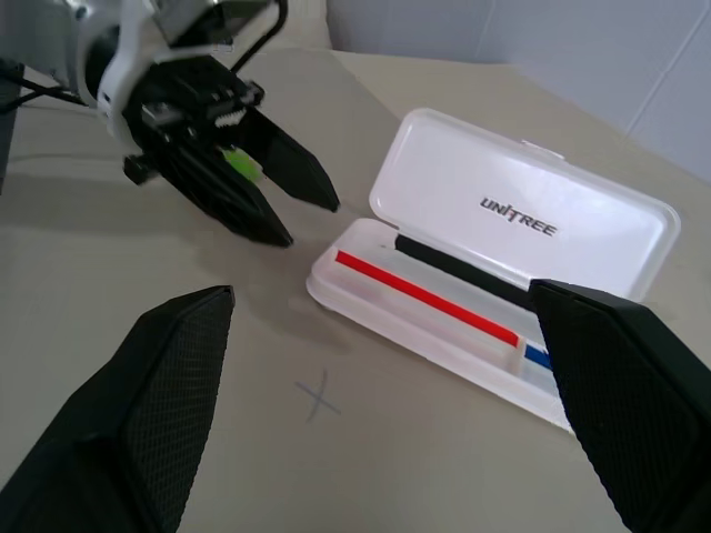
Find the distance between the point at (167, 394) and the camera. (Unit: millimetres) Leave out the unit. 67
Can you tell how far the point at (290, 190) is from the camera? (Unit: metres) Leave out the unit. 0.258
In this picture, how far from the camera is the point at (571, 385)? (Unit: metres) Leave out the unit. 0.085
